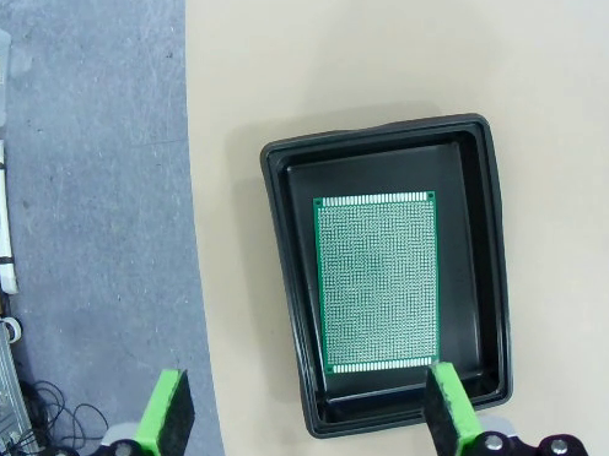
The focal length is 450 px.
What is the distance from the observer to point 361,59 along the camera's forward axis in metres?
0.275

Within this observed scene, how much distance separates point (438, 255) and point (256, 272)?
0.121m

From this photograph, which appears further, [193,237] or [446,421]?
[193,237]

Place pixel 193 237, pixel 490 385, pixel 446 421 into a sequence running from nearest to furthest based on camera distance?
pixel 446 421, pixel 490 385, pixel 193 237

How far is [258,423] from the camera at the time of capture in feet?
0.984

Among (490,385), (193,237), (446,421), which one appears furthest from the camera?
(193,237)

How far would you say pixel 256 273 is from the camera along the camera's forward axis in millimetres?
290

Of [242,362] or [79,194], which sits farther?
[79,194]

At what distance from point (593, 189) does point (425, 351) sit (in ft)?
0.567

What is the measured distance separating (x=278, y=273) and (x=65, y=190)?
1.143 metres

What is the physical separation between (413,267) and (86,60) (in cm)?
123.9

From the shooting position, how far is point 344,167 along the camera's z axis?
10.99 inches

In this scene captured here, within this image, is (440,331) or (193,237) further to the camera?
(193,237)

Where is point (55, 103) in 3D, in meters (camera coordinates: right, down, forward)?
(-0.753, -0.382, 1.160)

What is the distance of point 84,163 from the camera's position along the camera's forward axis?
3.855 feet

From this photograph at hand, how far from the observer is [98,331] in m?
1.223

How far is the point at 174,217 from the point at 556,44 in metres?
1.063

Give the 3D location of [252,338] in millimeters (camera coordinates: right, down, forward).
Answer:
(-36, 76, 294)

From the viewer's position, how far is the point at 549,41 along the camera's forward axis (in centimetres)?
26.8

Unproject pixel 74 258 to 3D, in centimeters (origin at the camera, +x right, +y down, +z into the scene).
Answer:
(-69.2, 8.7, 120.5)

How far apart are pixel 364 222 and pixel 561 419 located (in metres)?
0.234

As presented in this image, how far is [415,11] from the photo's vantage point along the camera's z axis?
270 millimetres

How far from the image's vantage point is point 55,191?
118.8 centimetres
